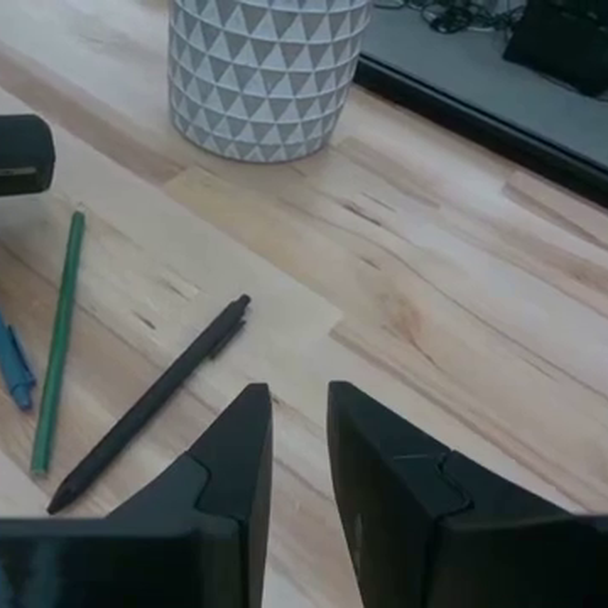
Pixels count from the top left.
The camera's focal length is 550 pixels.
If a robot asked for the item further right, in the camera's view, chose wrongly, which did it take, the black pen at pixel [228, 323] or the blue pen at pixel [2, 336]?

the blue pen

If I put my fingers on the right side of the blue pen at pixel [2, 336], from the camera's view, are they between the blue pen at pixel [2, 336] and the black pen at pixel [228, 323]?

yes

